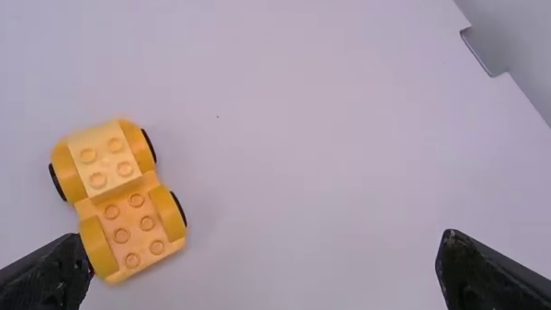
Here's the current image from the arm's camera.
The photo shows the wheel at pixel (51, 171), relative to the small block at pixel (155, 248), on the left.
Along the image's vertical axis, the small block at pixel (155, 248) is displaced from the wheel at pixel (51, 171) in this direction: down.
